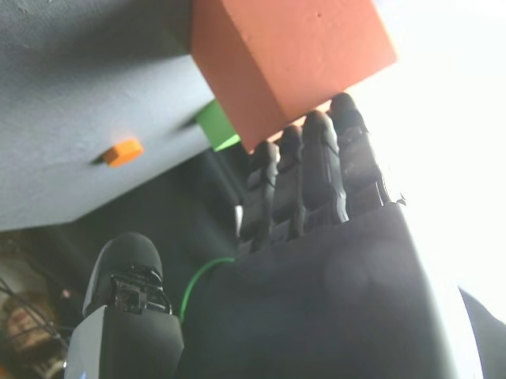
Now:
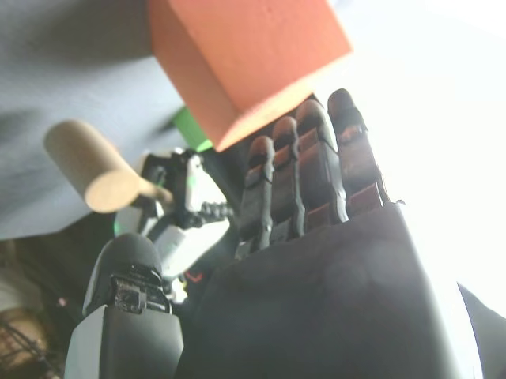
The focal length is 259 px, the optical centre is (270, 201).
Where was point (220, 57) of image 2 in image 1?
[271, 63]
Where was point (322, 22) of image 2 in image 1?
[370, 30]
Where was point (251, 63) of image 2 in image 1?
[300, 70]
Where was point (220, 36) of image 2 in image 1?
[271, 42]
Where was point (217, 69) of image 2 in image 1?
[268, 75]
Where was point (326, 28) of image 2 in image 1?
[374, 35]
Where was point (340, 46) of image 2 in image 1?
[386, 55]
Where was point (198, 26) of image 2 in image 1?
[251, 31]
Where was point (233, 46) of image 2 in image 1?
[284, 52]
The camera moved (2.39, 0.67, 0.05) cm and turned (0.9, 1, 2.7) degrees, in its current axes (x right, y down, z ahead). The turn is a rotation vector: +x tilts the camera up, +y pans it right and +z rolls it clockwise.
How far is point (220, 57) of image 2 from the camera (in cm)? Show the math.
Match in image 1: (271, 63)
Lens distortion: small
Corrected for the turn = (271, 63) rotated by (-0.9, -1, -2.7) degrees = (260, 68)
Shift in x = 260 − 220 = 40 px
Pixels from centre = 260 − 270 = -10 px
Depth = (focal length × move right − pixels from centre × move ahead) / shift = (259 × 2.39 − (-10) × 0.05) / 40 = (619.01 − (-0.5)) / 40 = 619.51 / 40 = 15.5 cm
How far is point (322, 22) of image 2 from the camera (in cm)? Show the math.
Match in image 1: (370, 30)
Lens distortion: small
Corrected for the turn = (370, 30) rotated by (-0.9, -1, -2.7) degrees = (356, 33)
Shift in x = 356 − 322 = 34 px
Pixels from centre = 356 − 270 = 86 px
Depth = (focal length × move right − pixels from centre × move ahead) / shift = (259 × 2.39 − 86 × 0.05) / 34 = (619.01 − 4.3) / 34 = 614.71 / 34 = 18.1 cm
